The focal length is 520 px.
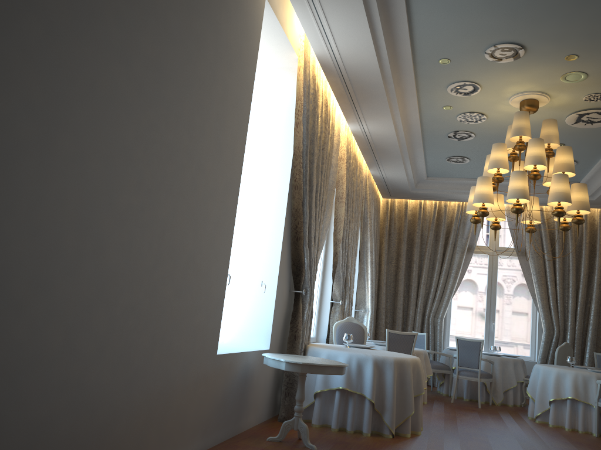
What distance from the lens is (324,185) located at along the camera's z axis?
684 cm

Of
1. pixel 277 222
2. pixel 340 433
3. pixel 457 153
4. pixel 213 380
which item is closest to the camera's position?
pixel 213 380

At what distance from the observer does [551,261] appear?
10888 millimetres

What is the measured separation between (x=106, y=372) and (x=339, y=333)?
191 inches

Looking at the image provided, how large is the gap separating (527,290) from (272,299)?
46.1 feet

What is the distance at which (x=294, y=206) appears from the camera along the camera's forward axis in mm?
6012

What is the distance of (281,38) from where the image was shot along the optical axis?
5601mm

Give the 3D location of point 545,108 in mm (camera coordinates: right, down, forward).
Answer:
(3346, -1599, 7107)

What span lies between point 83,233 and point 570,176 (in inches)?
233

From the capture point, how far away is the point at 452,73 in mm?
6455

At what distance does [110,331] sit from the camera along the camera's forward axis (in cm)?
293

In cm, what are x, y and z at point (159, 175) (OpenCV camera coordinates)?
(-90, -32, 332)

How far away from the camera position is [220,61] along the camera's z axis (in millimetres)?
4064

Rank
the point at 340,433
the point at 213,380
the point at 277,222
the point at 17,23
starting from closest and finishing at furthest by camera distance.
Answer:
the point at 17,23, the point at 213,380, the point at 340,433, the point at 277,222

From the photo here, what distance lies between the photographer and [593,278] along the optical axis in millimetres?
10846

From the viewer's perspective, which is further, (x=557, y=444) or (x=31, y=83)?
(x=557, y=444)

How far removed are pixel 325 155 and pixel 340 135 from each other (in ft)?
5.21

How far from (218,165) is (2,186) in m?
2.08

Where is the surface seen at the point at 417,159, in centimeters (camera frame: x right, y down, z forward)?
(218, -122, 972)

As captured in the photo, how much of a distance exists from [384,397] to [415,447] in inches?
24.2

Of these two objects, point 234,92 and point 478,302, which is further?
point 478,302

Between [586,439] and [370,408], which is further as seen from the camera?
[586,439]

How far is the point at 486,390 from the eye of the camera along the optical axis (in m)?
9.37
